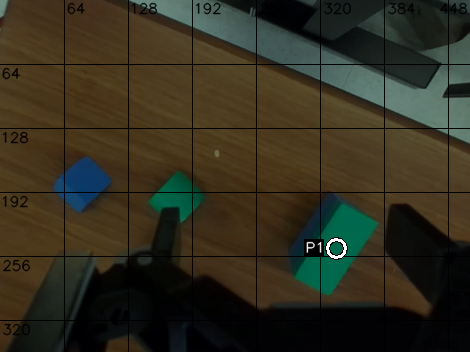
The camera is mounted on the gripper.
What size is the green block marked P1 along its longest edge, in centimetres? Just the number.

6.6

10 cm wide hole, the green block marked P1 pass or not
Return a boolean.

true

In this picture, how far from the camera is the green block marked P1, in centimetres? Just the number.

27.1

